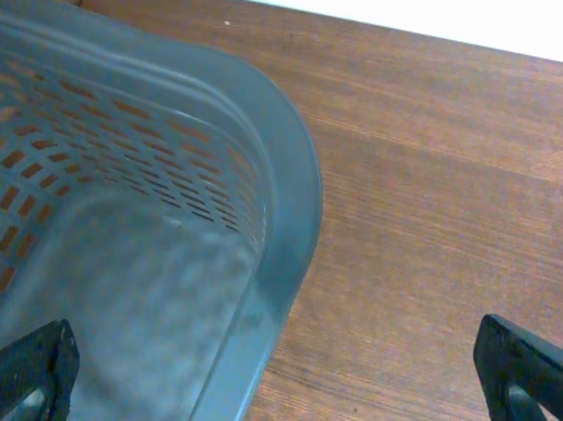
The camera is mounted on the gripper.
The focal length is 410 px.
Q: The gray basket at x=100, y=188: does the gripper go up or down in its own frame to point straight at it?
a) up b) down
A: b) down
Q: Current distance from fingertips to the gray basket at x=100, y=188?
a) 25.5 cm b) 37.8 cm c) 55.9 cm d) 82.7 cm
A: b) 37.8 cm
